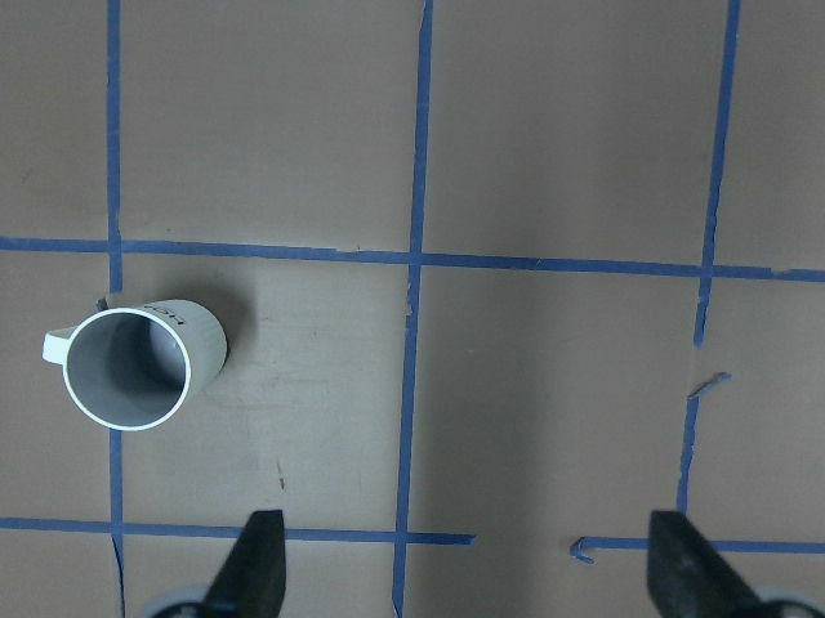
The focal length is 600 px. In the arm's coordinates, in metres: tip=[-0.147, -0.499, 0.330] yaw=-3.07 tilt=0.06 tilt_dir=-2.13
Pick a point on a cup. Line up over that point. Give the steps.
Cup: at (135, 361)
Going straight down, the gripper lands at: (420, 354)
Offset right in the picture ≈ -0.231 m
Offset up in the picture ≈ 0.000 m
Picture right, in the arm's axes = (cos(yaw), sin(yaw)) = (cos(-3.07), sin(-3.07)) = (-0.997, -0.072)
Picture up, in the arm's axes = (-sin(yaw), cos(yaw)) = (0.072, -0.997)
Move = offset right · picture right + offset up · picture up = -0.231 · (-0.997, -0.072) + 0.000 · (0.072, -0.997) = (0.230, 0.017) m
Target = tip + move = (-0.147, -0.499) + (0.230, 0.017) = (0.083, -0.482) m
Length of the move = √(0.230² + 0.017²) = 0.231 m
Lined up already (within 0.02 m)? 0.231 ≥ 0.02, so no
